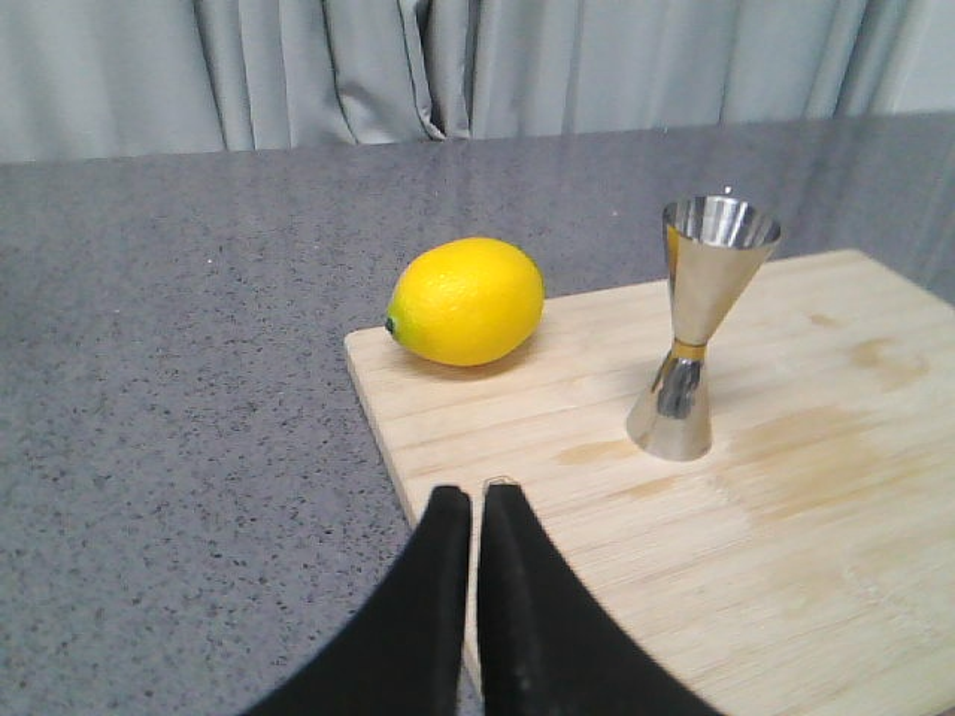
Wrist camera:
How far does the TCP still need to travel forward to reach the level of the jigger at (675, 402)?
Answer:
20.6 centimeters
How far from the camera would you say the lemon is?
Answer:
35.5 centimeters
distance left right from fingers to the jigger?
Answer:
9.3 centimeters right
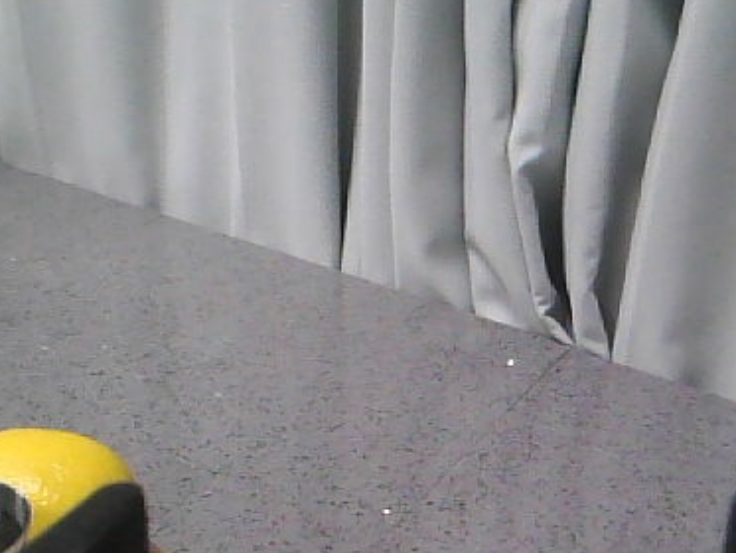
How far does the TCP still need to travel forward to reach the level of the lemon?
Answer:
23.8 centimeters
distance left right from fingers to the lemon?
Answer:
15.3 centimeters left
